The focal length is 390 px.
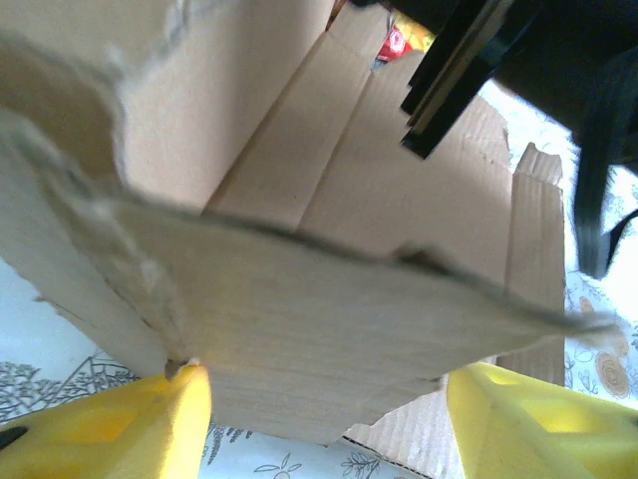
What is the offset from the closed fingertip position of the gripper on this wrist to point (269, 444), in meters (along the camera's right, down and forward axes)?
(-0.026, 0.061, 0.086)

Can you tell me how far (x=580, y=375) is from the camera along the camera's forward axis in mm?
297

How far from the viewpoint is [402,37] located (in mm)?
371

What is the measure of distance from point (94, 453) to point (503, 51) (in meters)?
0.115

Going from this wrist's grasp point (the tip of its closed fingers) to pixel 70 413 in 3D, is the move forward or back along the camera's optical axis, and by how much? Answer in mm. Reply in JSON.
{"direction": "back", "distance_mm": 25}

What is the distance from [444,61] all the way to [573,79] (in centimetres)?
3.2

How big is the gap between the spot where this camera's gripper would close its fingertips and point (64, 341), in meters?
0.129

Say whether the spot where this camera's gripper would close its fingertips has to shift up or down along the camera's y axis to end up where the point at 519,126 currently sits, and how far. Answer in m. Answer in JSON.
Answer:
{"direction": "up", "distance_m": 0.161}

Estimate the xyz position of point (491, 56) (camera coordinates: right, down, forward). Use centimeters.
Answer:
(4.0, -4.4, 9.1)

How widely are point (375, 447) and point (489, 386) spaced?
0.148 meters

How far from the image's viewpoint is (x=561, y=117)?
103 mm

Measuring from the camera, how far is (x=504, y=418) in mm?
66

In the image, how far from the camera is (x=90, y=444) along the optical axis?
0.197 feet

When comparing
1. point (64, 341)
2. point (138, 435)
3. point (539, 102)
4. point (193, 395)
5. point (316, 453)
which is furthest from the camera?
point (316, 453)

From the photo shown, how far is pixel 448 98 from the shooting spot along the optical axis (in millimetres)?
103

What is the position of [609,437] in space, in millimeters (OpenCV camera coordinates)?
(44, 30, 59)

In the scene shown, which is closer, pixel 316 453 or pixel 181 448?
pixel 181 448

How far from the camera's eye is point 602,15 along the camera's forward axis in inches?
3.26

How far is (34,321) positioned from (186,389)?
121 mm

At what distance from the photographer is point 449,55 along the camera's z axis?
0.339 feet

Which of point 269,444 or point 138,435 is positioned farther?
point 269,444

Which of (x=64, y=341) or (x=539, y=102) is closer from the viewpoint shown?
(x=539, y=102)

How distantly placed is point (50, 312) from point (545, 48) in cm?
19.8

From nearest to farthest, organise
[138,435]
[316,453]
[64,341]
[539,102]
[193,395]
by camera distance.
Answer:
[138,435] < [193,395] < [539,102] < [64,341] < [316,453]

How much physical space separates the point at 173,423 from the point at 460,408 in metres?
0.060

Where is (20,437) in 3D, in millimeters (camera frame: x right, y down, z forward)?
(-49, 32, 62)

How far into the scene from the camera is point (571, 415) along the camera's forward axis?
0.229 ft
